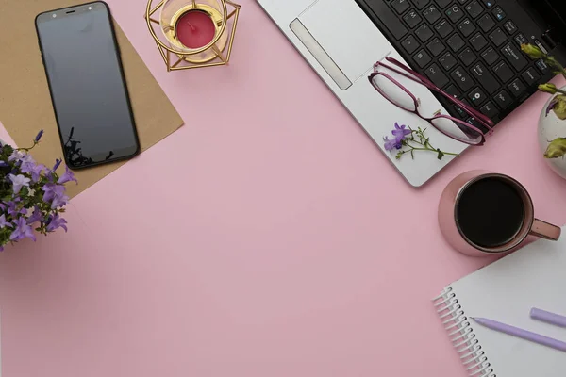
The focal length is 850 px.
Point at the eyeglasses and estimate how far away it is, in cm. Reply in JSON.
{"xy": [414, 103], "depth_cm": 83.7}
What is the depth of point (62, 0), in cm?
86.7
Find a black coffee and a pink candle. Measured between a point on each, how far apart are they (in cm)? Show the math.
Black coffee: at (490, 212), depth ≈ 80.5 cm
Pink candle: at (195, 29), depth ≈ 84.4 cm
Gap in the image plane ≈ 33.5 cm
Depth gap = 84.4 − 80.5 = 3.9 cm
Total distance = √(gap in the image plane² + depth gap²) = √(33.5² + 3.9²) = 33.7 cm
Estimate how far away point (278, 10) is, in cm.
84.9
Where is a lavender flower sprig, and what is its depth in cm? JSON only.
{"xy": [411, 142], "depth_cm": 84.0}
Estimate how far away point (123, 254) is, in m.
0.868
